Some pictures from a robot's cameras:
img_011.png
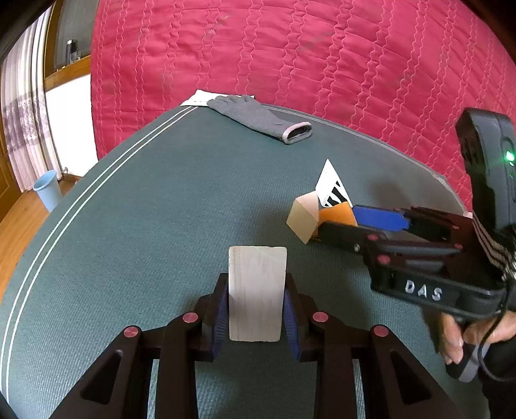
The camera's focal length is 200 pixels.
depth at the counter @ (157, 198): 6.8 inches
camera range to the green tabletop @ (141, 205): 6.5 inches
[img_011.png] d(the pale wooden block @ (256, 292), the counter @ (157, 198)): 5.1 inches
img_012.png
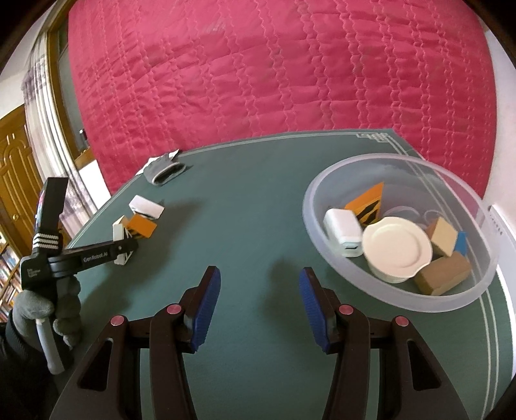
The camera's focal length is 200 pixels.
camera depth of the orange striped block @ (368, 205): 6.7 inches
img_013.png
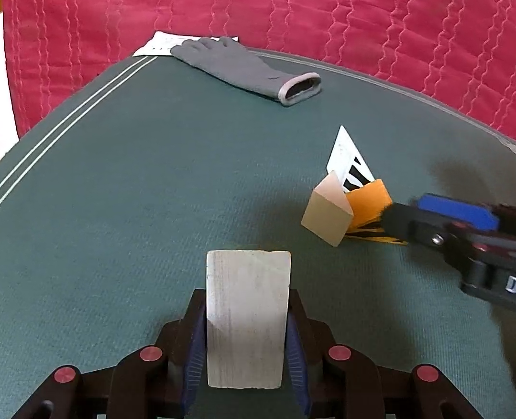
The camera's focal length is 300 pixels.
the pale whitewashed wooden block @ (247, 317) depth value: 4.0 inches
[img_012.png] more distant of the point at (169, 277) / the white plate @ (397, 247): the point at (169, 277)
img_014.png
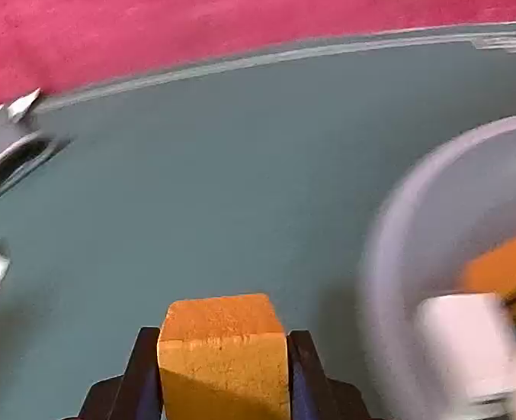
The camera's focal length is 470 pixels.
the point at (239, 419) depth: 4.0 inches
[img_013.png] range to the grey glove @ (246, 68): 12.5 inches
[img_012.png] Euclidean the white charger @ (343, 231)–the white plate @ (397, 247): 2.0 inches
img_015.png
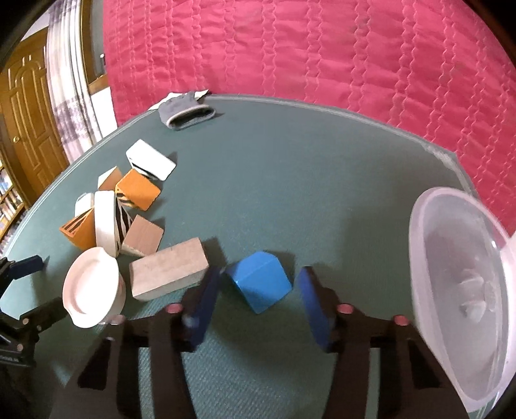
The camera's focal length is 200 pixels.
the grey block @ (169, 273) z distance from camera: 4.6 inches
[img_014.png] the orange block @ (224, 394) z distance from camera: 4.0 inches
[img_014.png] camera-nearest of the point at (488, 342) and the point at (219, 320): the point at (219, 320)
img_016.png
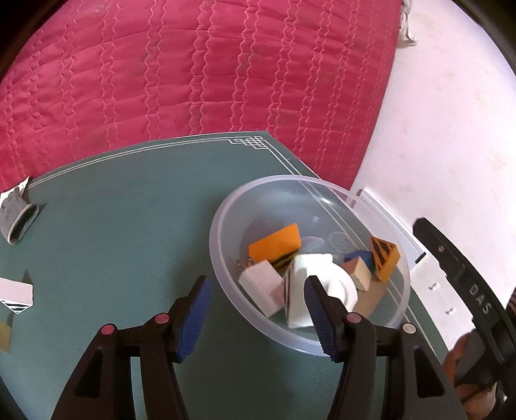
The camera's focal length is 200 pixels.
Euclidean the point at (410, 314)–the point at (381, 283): 2.8 inches
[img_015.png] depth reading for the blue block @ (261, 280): 4.4 inches
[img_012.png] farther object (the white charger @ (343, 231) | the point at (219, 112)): the point at (219, 112)
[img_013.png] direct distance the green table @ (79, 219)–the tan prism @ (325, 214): 5.8 inches
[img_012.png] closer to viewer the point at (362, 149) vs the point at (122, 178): the point at (362, 149)
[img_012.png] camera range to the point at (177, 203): 12.8 inches
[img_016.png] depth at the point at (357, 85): 18.2 inches
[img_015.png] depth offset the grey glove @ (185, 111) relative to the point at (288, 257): 5.3 inches
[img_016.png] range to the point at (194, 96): 13.7 inches
